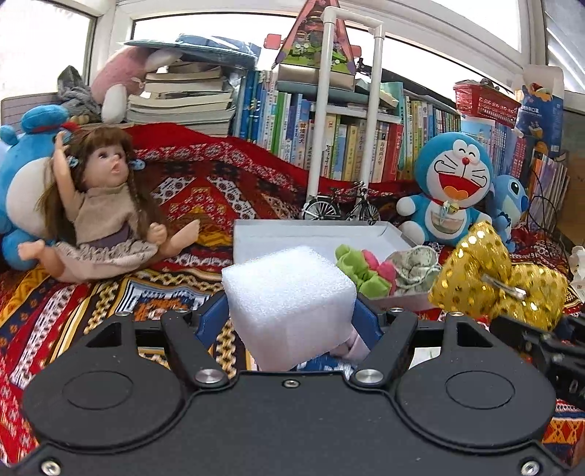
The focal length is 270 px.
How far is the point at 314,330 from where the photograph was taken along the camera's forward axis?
0.124 m

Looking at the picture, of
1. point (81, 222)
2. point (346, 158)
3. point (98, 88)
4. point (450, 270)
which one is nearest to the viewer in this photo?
point (450, 270)

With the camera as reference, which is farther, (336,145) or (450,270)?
(336,145)

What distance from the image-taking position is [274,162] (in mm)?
493

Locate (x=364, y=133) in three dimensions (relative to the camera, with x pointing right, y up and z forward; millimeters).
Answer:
(147, 194, 506)

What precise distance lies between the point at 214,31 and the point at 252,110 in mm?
345

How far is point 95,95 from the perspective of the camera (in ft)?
1.217

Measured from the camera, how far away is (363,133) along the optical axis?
1.754 ft

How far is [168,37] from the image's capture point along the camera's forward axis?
536mm

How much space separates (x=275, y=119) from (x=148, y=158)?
0.240 m

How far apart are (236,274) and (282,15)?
27.74 inches

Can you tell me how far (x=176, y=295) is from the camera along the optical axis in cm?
29.4

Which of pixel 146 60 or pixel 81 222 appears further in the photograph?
pixel 146 60

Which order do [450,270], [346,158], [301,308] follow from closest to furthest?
[301,308] → [450,270] → [346,158]

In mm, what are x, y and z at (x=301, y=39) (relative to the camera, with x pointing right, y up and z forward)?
(23, 409, 481)

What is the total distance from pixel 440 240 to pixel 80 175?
25.09 inches

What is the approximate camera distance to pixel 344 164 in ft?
1.882

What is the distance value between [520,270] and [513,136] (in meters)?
0.712

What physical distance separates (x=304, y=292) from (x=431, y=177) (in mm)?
439

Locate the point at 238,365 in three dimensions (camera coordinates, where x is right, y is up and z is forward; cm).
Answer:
(-4.8, -12.4, 22.8)

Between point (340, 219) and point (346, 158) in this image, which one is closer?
point (340, 219)

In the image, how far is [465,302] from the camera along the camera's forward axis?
6.52 inches

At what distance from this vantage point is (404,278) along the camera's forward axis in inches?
12.99
